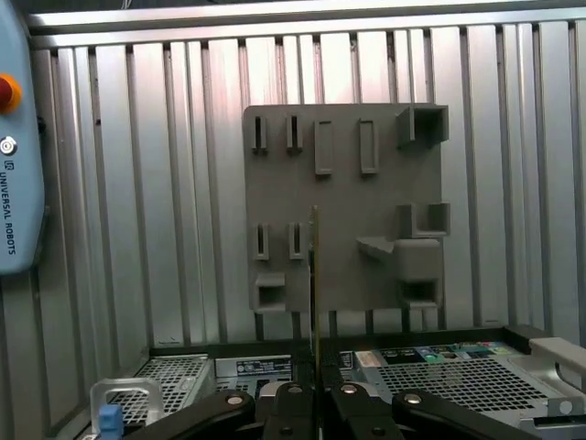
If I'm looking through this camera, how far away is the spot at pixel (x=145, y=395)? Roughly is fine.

27 centimetres

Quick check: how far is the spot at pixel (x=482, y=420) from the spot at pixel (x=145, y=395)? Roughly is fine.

25 centimetres

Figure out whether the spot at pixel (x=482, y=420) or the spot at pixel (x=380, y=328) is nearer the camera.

The spot at pixel (x=482, y=420)

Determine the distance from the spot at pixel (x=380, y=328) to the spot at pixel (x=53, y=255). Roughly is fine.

36 centimetres

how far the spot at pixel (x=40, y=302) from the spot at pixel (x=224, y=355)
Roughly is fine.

21 centimetres

